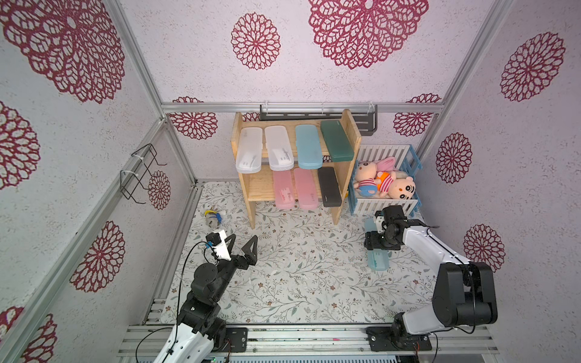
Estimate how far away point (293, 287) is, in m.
0.873
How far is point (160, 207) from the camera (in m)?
0.990
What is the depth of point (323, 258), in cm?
94.8
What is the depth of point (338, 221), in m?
1.051
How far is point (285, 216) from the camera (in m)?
1.091
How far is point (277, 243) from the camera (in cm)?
99.6
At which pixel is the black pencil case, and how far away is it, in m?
(330, 190), 0.896 m
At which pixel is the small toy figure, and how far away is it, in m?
(213, 219), 1.016 m
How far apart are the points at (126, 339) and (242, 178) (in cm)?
67.9
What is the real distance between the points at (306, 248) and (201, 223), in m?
0.502
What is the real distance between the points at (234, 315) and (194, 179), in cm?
77.4
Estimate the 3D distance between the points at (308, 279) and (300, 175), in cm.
42.1
